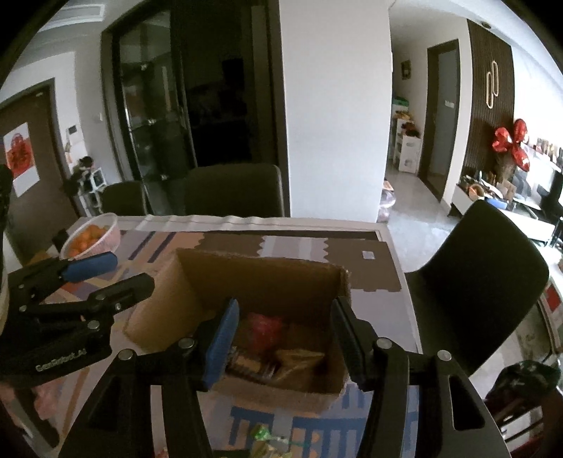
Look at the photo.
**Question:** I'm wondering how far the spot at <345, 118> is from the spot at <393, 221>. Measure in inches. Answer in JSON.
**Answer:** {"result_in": 47.9}

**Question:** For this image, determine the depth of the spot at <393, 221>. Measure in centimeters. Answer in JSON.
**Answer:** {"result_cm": 190.8}

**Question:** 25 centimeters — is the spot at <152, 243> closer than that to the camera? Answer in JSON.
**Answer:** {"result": false}

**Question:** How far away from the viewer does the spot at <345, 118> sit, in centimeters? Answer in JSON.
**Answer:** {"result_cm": 105.0}

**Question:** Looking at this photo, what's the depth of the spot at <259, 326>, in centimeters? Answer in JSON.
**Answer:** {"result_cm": 30.4}

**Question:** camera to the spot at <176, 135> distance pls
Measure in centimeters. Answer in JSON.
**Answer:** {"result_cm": 137.8}

